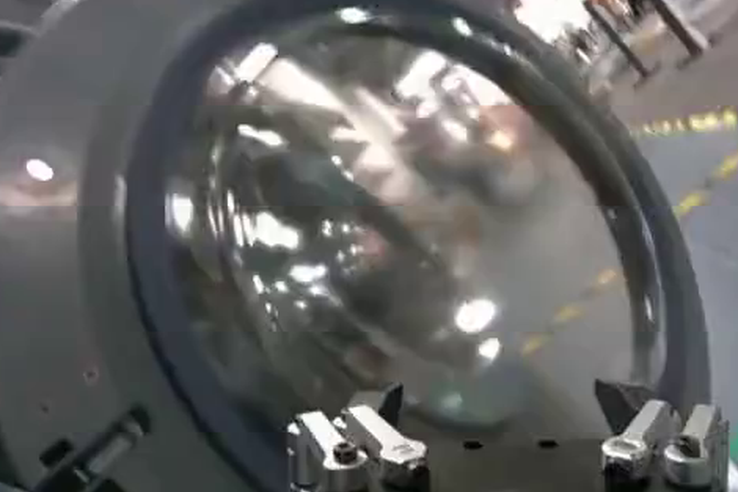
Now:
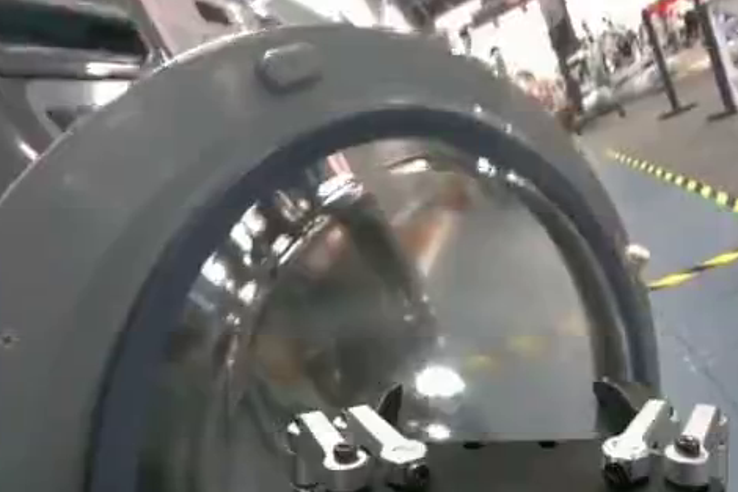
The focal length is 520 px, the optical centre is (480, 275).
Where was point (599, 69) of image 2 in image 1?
hidden
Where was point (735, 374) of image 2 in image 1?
out of view
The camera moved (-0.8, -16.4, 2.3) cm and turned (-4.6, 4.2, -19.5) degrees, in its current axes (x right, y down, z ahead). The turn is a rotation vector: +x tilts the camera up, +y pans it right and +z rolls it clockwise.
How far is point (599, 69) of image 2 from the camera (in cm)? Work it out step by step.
Match in image 1: hidden, so can't triangulate
Depth ≈ 664.8 cm
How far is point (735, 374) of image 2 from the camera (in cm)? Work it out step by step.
Match in image 1: out of view, so can't triangulate
Depth ≈ 114.2 cm
